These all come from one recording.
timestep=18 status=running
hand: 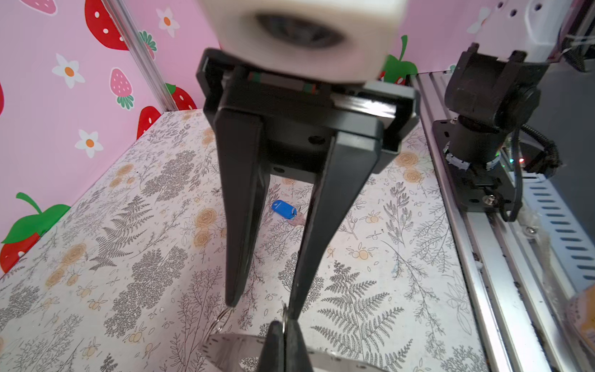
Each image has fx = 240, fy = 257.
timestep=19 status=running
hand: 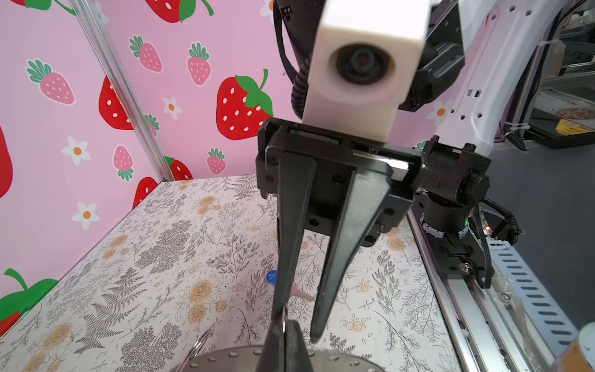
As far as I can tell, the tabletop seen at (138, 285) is 43.3 centimetres from the camera.
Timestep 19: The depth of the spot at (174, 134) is 76.0 centimetres.
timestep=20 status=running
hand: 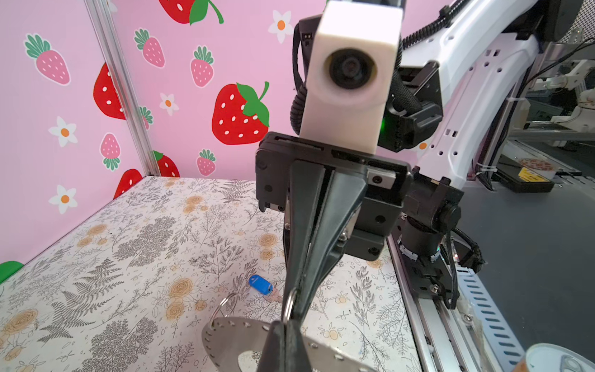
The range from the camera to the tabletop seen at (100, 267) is 43.9 centimetres.
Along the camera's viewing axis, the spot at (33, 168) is 48.4 centimetres out.
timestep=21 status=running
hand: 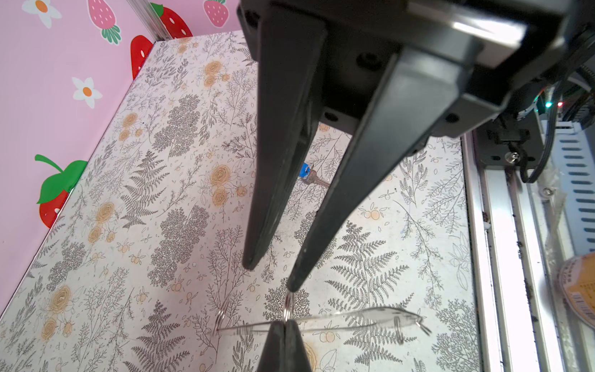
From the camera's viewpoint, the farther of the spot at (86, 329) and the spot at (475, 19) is the spot at (86, 329).
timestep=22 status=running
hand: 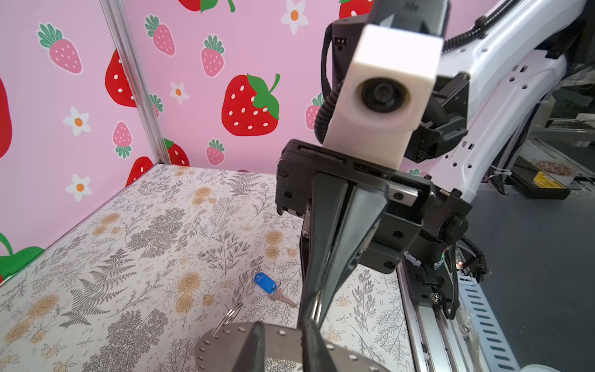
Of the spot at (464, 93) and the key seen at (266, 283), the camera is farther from the key seen at (266, 283).
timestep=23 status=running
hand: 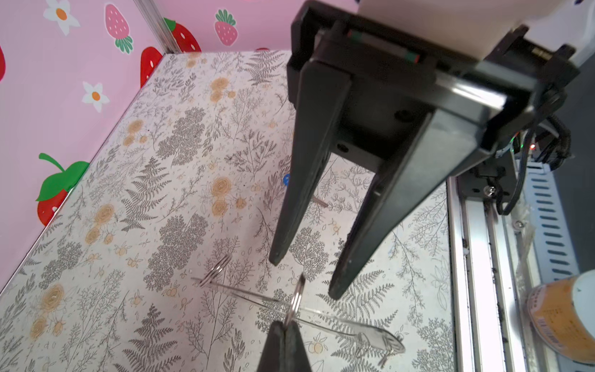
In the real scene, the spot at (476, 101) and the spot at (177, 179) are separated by 47.8 centimetres, point to point.
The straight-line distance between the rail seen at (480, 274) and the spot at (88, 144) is 78.5 centimetres.
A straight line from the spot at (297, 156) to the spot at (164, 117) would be 57.3 centimetres long.
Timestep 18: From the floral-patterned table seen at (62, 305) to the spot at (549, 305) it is 60.9 centimetres.
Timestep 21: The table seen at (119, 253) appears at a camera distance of 39.2 centimetres.
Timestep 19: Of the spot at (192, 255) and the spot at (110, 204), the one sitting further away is the spot at (110, 204).
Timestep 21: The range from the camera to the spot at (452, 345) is 25.9 centimetres.
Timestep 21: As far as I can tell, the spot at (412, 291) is 28.8 centimetres from the camera.
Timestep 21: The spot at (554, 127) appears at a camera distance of 28.2 centimetres.
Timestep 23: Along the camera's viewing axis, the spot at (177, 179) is 46.2 centimetres out.
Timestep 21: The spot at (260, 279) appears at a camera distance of 32.7 centimetres.
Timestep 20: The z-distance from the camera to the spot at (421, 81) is 25.6 centimetres.
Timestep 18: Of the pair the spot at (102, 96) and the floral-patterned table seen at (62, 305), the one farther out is the spot at (102, 96).
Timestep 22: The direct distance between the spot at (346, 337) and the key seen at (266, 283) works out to 15.2 centimetres.
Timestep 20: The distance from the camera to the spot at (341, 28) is 9.1 centimetres.
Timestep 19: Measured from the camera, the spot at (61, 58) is 54.8 centimetres away.
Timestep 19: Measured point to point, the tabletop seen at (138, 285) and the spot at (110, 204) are 32.0 centimetres apart.
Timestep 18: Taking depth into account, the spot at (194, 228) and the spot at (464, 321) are 37.7 centimetres apart.
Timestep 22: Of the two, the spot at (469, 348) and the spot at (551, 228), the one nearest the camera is the spot at (469, 348).
